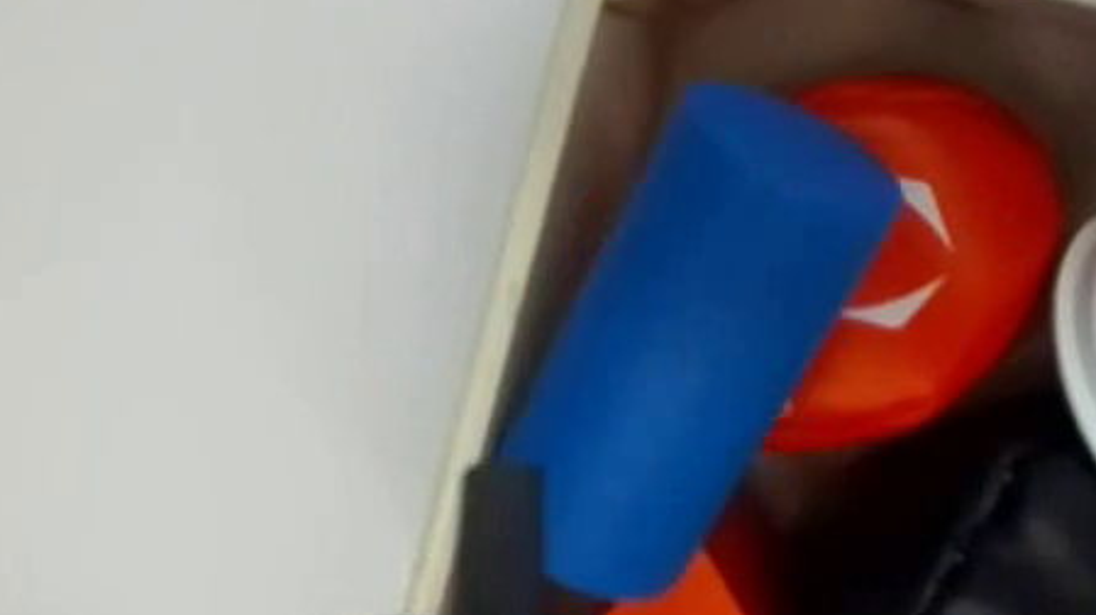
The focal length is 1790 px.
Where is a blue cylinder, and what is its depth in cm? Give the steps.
Pixel: (762, 208)
Endpoints: (556, 581), (810, 116)
Size in the image = √((810 − 556)² + (581 − 116)²) = 530 px
Actual size ≈ 6.4 cm
Distance from the camera = focal length × actual size / size in the image = 1790 × 6.4 / 530 = 21.6 cm
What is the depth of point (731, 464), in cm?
21.6
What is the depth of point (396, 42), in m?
0.292
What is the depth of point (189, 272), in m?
0.306
